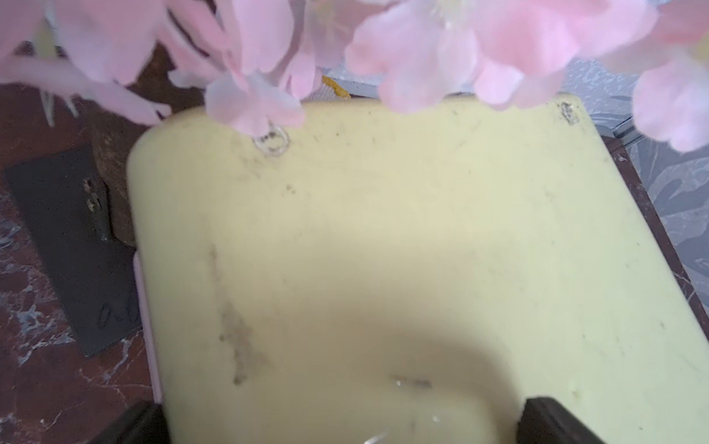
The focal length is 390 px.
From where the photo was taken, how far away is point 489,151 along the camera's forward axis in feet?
0.442

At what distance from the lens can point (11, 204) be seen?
0.263 m

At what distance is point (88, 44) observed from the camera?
63 millimetres

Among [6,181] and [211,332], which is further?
[6,181]

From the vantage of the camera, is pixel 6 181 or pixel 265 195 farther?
pixel 6 181

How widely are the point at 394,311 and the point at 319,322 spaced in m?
0.019

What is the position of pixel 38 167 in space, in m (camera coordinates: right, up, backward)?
(-0.234, 0.038, -0.277)

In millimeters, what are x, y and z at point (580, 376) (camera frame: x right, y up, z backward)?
(65, -41, -115)

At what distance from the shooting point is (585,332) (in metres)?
0.124

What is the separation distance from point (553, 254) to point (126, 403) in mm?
266

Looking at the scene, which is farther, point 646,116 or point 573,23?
point 646,116

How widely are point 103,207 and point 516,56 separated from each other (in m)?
0.255

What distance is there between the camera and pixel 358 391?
0.083m

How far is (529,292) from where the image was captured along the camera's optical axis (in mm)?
118

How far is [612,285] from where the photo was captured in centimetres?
14.0

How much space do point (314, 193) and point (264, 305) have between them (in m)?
0.030

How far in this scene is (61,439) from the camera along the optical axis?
0.764 feet

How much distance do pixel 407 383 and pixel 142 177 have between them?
0.078 metres

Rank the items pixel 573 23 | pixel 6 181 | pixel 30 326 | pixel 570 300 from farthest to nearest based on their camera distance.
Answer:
pixel 6 181, pixel 30 326, pixel 570 300, pixel 573 23

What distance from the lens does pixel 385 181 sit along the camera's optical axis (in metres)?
0.110

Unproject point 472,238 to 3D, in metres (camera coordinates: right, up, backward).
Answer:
(0.035, -0.004, -0.116)

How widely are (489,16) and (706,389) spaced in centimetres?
15.8

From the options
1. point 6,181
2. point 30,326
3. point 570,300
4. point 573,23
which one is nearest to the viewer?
point 573,23
